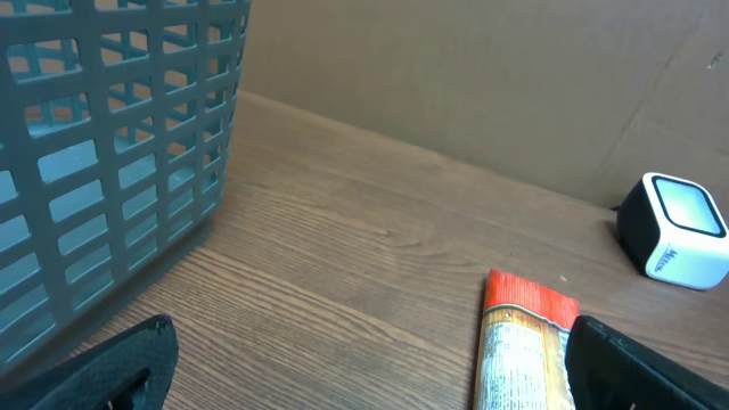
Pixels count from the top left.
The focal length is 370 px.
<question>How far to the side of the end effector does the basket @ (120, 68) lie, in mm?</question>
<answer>left by 115 millimeters</answer>
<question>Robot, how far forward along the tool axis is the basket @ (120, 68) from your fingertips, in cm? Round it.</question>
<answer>~11 centimeters</answer>
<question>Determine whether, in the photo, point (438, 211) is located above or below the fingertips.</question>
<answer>above</answer>
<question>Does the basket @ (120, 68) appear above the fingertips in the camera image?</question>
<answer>yes</answer>
